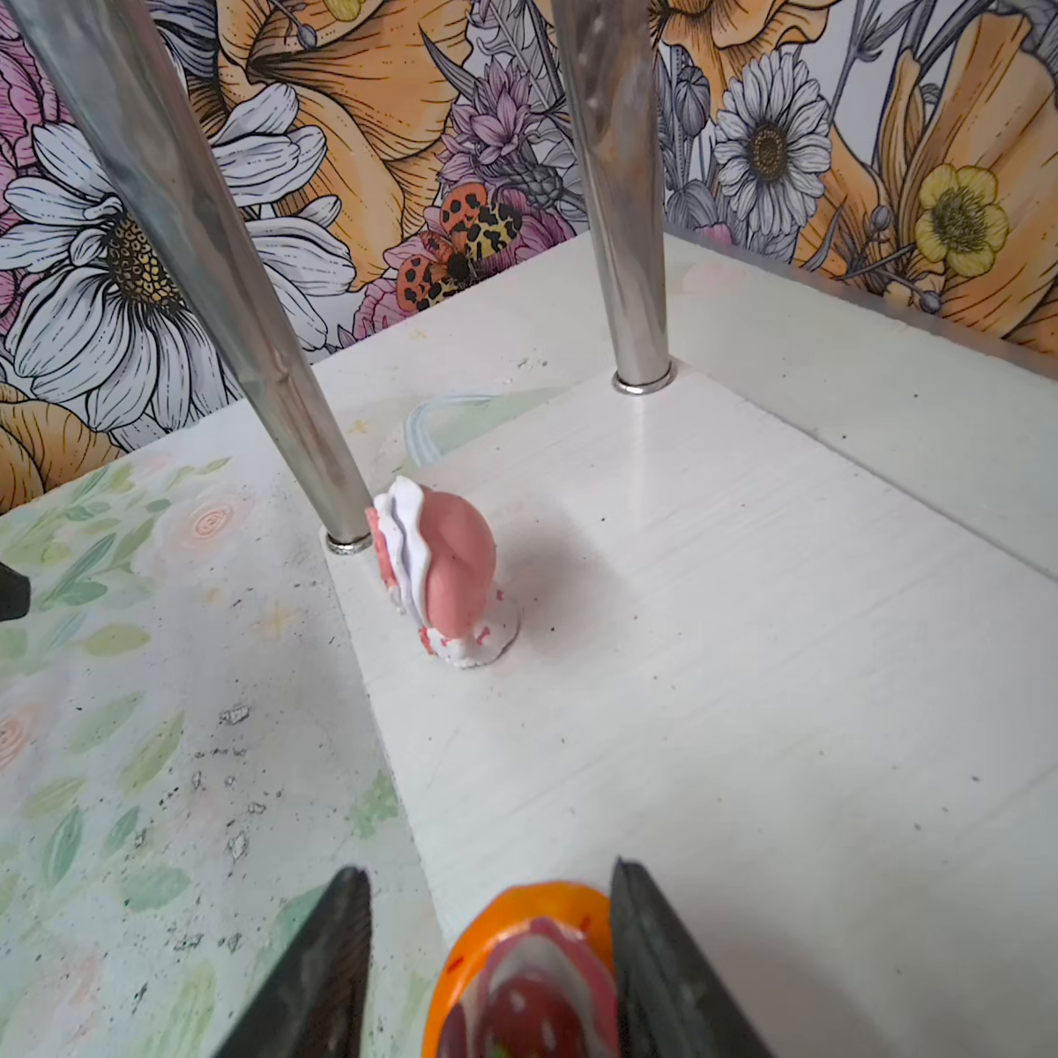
The true width of the pink pig at (x=436, y=553) is 0.04 m.
Straight-line distance, the metal leg at (x=607, y=68) to the pink pig at (x=436, y=553): 0.18 m.
The physical length of the pink pig at (x=436, y=553) comes to roughly 0.06 m.
Out of the metal leg at (x=607, y=68) and the pink pig at (x=436, y=553), closest to the camera is the pink pig.
